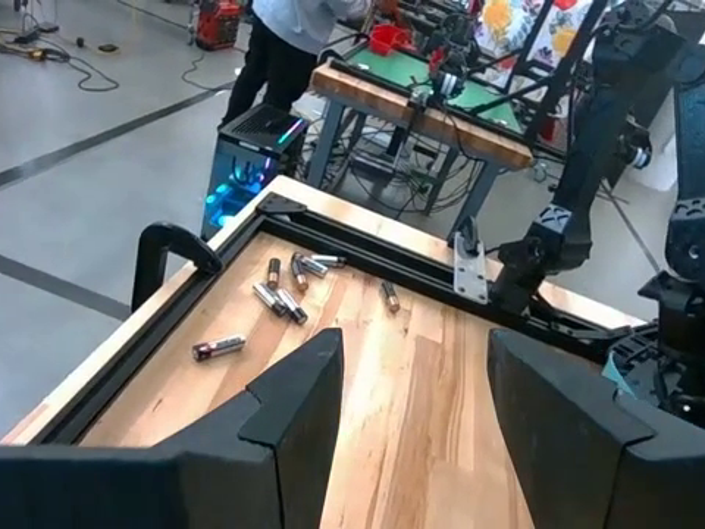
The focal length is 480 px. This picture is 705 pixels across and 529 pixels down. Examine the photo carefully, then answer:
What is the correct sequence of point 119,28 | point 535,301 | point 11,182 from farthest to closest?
point 119,28
point 11,182
point 535,301

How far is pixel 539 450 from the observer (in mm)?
79

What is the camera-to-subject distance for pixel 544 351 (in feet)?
0.291

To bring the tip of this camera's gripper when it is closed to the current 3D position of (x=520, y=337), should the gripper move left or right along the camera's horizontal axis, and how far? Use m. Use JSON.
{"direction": "right", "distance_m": 0.019}

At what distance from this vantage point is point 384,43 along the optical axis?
7.131 ft

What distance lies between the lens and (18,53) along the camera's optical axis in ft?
9.964

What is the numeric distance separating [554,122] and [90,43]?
3433mm

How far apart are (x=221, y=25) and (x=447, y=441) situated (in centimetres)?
469.9

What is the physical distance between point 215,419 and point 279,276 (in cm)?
53.3

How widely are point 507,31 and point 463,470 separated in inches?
142.87

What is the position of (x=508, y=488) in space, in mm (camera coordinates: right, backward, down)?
(149, -440, 213)

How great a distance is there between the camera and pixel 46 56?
10.213 ft

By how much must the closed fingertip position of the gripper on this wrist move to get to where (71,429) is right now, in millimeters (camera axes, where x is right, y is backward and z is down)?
(-222, -248, 101)

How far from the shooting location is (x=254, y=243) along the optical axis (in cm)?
63.6

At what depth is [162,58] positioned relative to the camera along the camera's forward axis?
12.520 ft

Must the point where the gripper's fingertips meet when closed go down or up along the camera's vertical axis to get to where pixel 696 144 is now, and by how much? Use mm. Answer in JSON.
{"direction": "up", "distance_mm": 139}

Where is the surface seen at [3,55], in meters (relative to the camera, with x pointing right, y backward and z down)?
(-2.085, -2.952, -1.254)

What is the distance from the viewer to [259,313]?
53.2 centimetres

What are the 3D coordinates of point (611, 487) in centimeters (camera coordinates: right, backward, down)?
(3.4, -5.9, 2.9)

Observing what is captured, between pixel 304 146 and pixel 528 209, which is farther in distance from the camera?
pixel 528 209

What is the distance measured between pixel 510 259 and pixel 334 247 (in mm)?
242

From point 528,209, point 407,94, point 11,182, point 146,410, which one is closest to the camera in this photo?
point 146,410

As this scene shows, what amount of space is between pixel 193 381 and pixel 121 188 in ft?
6.666

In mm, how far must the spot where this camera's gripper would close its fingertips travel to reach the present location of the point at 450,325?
530

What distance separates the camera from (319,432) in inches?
3.15

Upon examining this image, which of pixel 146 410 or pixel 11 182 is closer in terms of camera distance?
pixel 146 410

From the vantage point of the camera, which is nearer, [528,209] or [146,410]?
[146,410]
